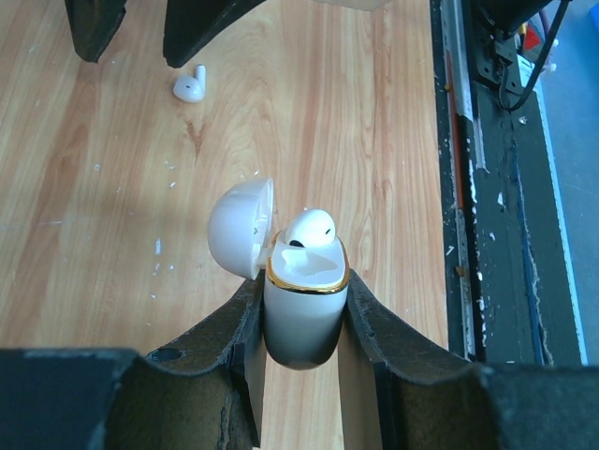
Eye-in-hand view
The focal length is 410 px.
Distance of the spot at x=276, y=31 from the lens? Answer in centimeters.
30.8 centimeters.
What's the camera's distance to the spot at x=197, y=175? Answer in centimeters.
That's 24.6 centimeters.
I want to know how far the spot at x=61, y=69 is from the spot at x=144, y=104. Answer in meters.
~0.046 meters
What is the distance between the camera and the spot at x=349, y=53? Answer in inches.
Maybe 13.3 inches.
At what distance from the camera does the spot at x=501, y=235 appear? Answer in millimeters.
356 millimeters or so.
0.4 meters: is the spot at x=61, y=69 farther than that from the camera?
no
